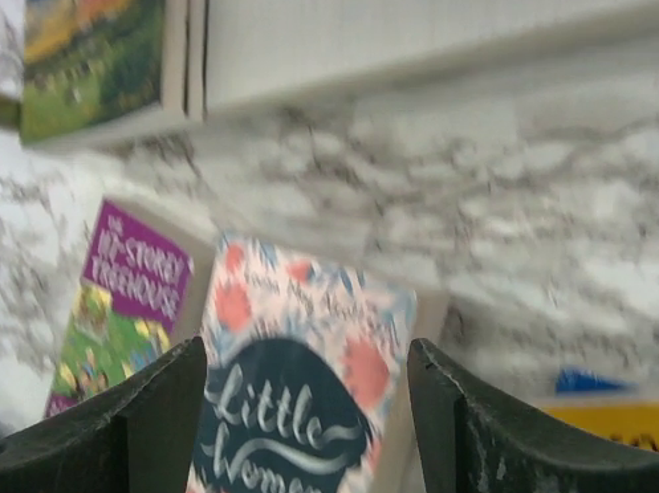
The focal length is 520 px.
To get my fingers lined up with the cover at (96, 13), which way and how far do I move sideways in m? Answer in JSON. Use signs: + is right. -> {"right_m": -0.12}
Give me the depth of the book at (308, 435). Measure in m. Answer in JSON. -> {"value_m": 0.24}
